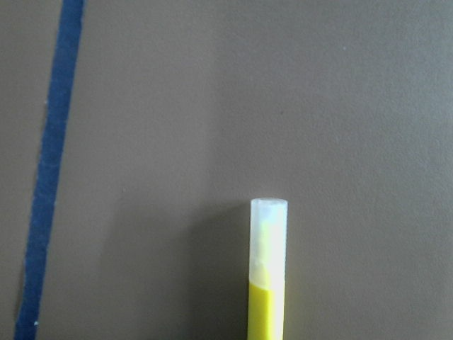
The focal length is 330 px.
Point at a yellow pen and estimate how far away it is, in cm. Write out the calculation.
Pixel: (267, 212)
Edges: (249, 268), (284, 269)
Apparent size = √((284 − 249)² + (269 − 268)²) = 35 px
Actual size ≈ 1.5 cm
Depth = focal length × actual size ÷ apparent size = 330 × 1.5 ÷ 35 = 14.1 cm
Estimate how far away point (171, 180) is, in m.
0.145
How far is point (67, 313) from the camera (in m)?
0.150
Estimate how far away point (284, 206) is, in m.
0.142
